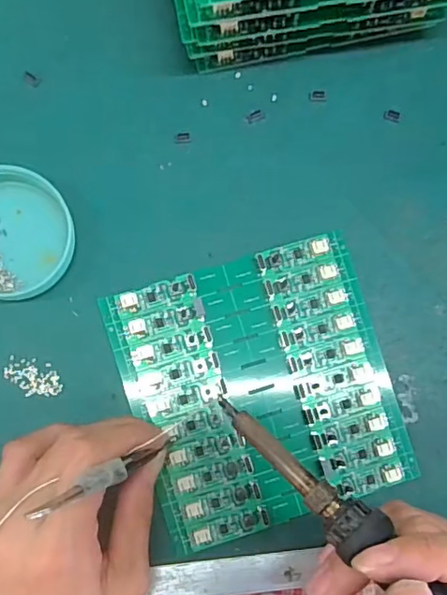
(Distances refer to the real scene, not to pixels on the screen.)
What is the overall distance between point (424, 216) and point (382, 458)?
135mm

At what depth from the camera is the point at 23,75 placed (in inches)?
12.41

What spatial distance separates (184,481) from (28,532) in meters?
0.087

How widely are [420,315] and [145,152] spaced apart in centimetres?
17.1

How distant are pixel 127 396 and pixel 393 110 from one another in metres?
0.212

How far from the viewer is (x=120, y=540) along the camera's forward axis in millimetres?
228

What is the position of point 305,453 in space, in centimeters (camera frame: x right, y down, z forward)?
(4.3, 8.3, 27.7)

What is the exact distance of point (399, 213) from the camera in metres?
0.311

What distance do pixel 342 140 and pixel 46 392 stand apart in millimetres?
208

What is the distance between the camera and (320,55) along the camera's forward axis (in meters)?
0.330

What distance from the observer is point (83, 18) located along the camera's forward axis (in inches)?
12.85

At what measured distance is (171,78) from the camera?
1.054 ft

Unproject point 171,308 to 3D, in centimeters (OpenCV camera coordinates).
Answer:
(-2.7, 0.8, 29.0)

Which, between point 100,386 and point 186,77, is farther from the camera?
point 186,77

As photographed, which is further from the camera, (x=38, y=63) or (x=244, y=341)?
(x=38, y=63)

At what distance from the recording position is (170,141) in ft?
1.023

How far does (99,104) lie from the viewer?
0.316 meters

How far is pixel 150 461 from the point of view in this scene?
24.1cm

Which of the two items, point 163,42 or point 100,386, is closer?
point 100,386

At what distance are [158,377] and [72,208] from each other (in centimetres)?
9.9

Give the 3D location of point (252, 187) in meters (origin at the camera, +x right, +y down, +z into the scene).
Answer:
(0.016, -0.055, 0.308)
